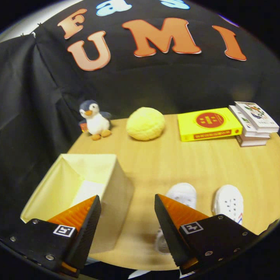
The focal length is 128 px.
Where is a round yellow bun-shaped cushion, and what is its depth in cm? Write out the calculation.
Pixel: (145, 123)
Edge pixels: (126, 122), (165, 126)
Apparent size = √((165 - 126)² + (126 - 122)²) = 39 px
Physical size ≈ 15.6 cm
Distance = focal length × physical size / apparent size = 128 × 15.6 / 39 = 51.2 cm
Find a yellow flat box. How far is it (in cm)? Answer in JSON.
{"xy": [208, 123], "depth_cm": 41.7}
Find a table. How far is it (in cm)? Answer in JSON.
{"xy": [202, 163], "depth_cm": 35.6}
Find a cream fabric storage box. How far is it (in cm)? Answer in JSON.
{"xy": [109, 183], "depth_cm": 22.8}
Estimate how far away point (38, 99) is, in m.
0.756
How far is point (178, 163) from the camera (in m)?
0.393
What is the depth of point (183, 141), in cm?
45.7
